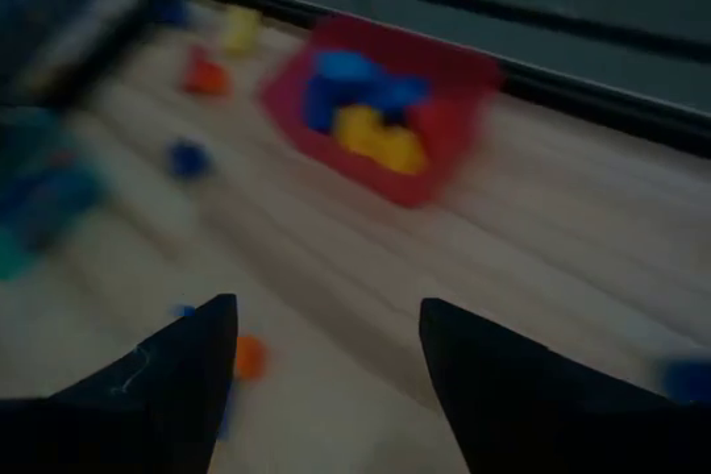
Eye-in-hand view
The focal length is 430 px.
Side to side, the width of the small blue block at (188,157) is about 42mm.
Looking through the camera, the small blue block at (188,157) is about 454mm away.
